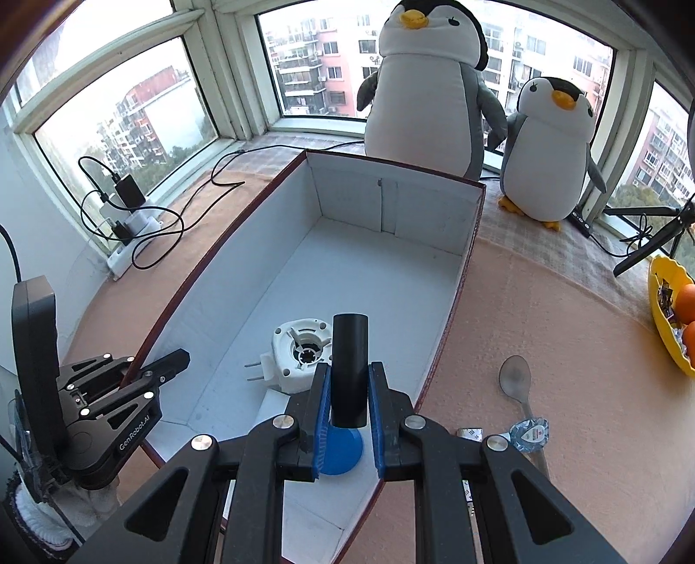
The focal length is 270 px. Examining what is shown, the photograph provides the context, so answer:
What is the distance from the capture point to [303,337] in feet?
0.69

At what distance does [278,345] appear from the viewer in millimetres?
199

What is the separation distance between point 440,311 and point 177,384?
26.0cm

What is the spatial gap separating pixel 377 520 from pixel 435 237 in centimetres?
28.6

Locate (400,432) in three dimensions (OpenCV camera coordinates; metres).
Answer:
(0.016, 0.041, 0.075)

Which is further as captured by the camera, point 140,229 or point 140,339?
point 140,229

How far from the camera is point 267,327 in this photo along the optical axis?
0.27m

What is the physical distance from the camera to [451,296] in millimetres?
263

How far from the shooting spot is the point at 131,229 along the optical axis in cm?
33.8

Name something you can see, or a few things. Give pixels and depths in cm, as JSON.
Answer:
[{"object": "black tube", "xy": [350, 369], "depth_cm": 11.2}, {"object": "plug adapter", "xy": [300, 354], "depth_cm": 20.3}]

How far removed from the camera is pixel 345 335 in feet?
0.38

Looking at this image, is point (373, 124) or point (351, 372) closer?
point (351, 372)

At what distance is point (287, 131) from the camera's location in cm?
50.8

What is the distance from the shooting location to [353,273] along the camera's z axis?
0.948ft

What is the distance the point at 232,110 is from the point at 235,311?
1.666ft

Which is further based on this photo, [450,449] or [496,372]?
[496,372]

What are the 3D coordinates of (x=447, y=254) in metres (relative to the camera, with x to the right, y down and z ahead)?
(0.113, -0.054, 0.289)

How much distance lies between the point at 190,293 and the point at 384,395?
0.567ft
